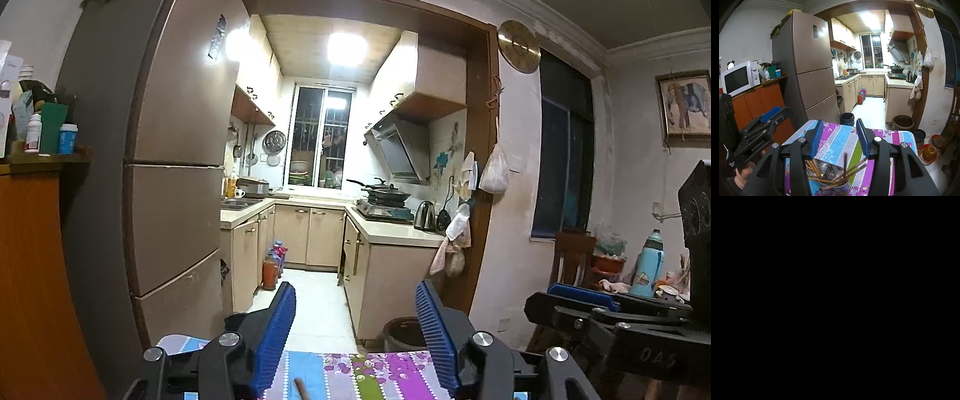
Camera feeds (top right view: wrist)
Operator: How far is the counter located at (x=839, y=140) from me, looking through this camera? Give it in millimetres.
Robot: 493 mm
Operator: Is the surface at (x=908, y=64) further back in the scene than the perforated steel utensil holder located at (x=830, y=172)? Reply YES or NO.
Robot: YES
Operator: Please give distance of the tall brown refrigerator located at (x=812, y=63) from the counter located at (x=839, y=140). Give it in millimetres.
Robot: 753 mm
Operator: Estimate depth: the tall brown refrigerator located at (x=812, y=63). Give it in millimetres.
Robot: 858 mm
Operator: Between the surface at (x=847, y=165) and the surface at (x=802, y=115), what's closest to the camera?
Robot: the surface at (x=847, y=165)
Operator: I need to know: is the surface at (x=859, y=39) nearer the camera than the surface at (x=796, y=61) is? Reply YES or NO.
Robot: NO
